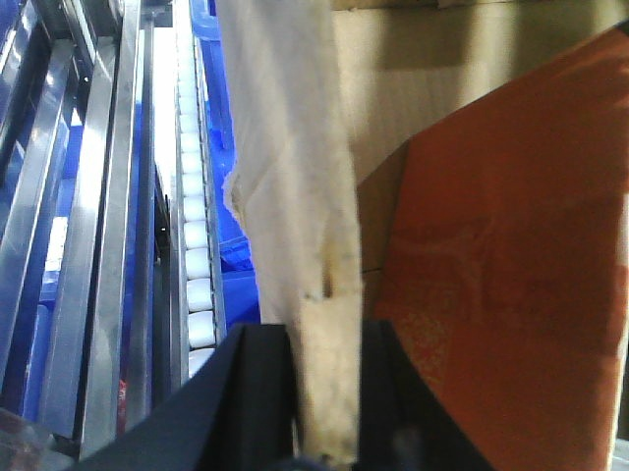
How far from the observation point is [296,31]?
0.269 ft

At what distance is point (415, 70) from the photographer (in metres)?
0.301

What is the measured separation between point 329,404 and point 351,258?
2.5 centimetres

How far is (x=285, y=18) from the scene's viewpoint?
86 millimetres

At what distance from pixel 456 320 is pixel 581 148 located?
101 mm

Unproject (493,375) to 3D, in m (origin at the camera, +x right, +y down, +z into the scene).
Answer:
(0.080, 0.068, 0.203)

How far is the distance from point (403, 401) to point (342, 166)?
1.57 inches

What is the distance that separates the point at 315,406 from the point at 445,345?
0.174m

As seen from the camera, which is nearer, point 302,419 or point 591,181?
point 302,419

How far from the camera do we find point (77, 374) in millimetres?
382

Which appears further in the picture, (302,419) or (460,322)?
(460,322)

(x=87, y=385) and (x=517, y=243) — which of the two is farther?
(x=87, y=385)

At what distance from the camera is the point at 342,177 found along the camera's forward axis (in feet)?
0.260

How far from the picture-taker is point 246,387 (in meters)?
0.086

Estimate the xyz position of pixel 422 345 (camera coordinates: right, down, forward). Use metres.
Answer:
(0.063, 0.069, 0.255)

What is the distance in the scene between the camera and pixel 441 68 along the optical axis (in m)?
0.303

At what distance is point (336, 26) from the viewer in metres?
0.298

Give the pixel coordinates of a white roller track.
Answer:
(194, 226)
